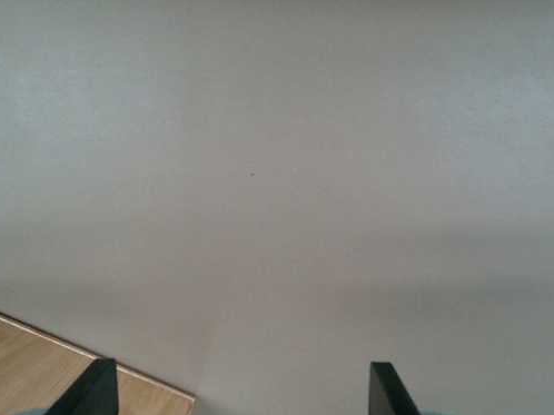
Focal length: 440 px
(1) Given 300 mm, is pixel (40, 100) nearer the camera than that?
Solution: no
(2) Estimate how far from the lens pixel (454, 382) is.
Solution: ~620 mm
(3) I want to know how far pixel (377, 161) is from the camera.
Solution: ~545 mm
